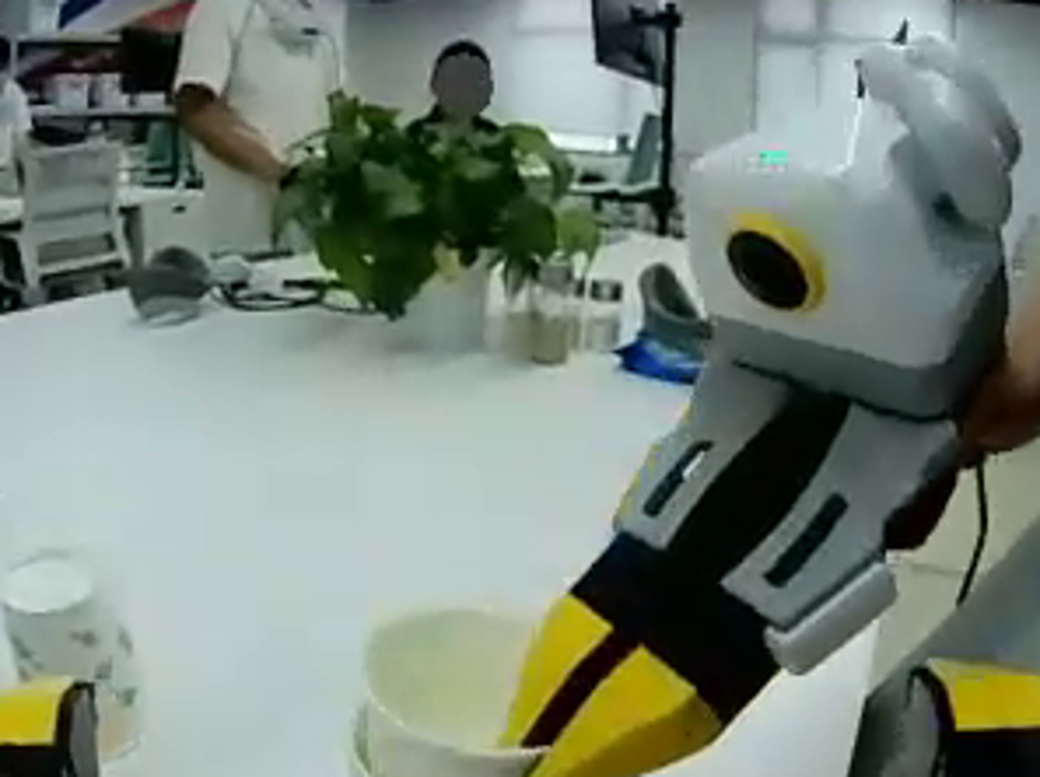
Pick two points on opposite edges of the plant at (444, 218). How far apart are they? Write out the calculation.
True span ~ 39.0 cm
Opposite edges: (285, 192), (596, 244)
Span in the image = sqrt((596 - 285)**2 + (244 - 192)**2) = 315 px
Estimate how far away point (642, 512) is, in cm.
19.5
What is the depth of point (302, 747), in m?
0.302
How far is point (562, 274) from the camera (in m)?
0.886
